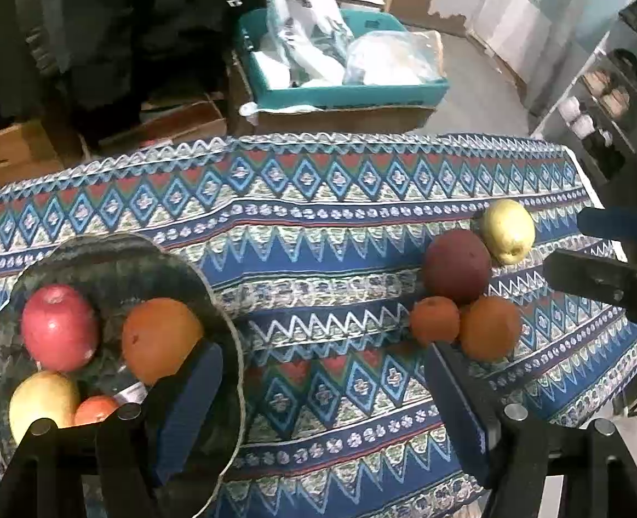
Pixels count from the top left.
The range from the camera to the spot at pixel 448,512 is 21 cm.
For the spot at pixel 288,125 versus the spot at pixel 253,150, closer to the camera is the spot at pixel 253,150.
The spot at pixel 266,379 appears at a camera distance of 24 cm.
The segment joining the spot at pixel 573,114 and the spot at pixel 448,512 has a length of 133 cm.
In this photo, of the spot at pixel 411,163 and the spot at pixel 460,22, the more distant one is the spot at pixel 460,22.
